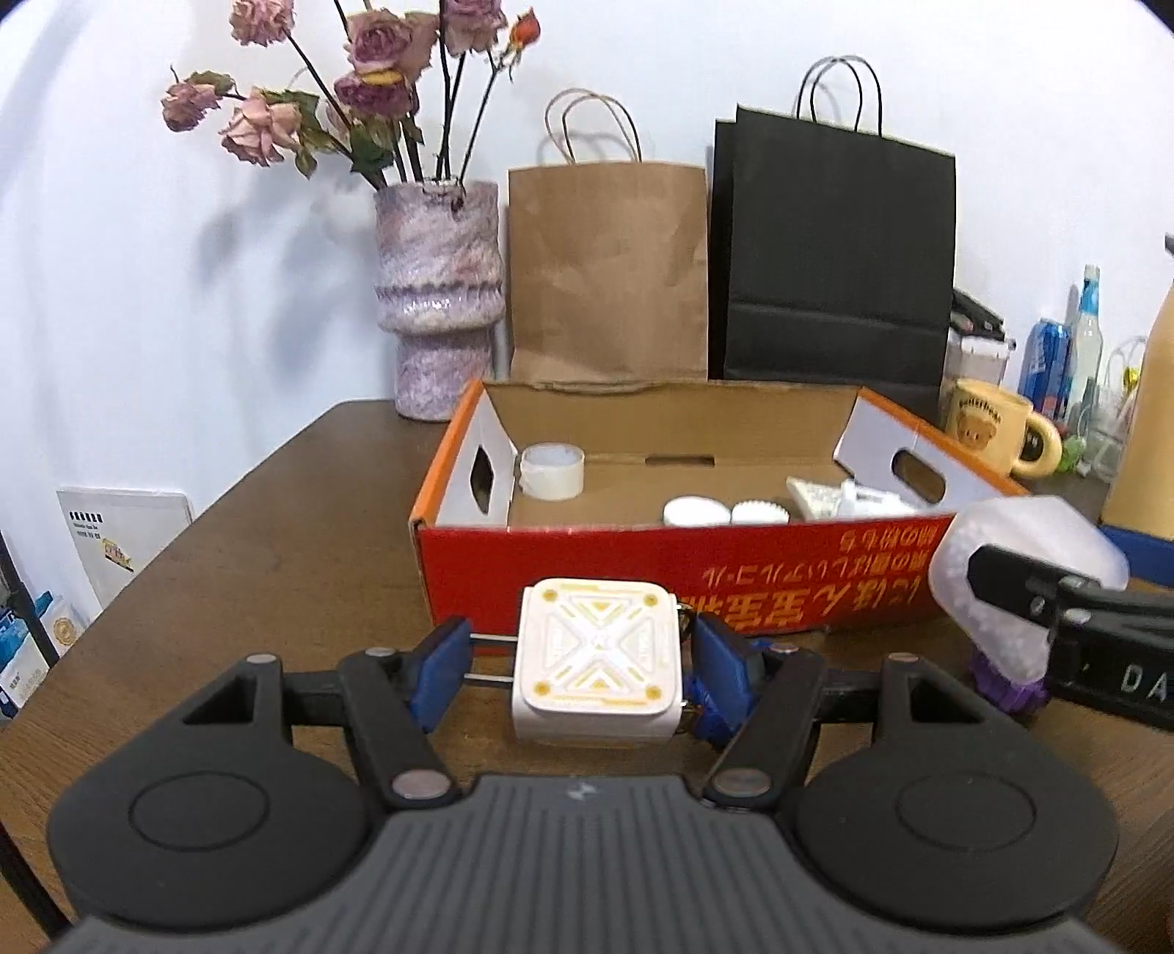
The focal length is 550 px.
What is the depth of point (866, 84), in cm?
45.6
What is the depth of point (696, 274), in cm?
51.8
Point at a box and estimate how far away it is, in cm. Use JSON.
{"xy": [731, 442], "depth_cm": 44.8}
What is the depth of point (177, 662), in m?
0.216
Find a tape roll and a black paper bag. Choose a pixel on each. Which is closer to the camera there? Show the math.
Tape roll: at (552, 468), depth ~ 37.7 cm
Black paper bag: at (841, 220), depth ~ 44.5 cm
Compare the depths: 37.7 < 44.5
Closer: tape roll
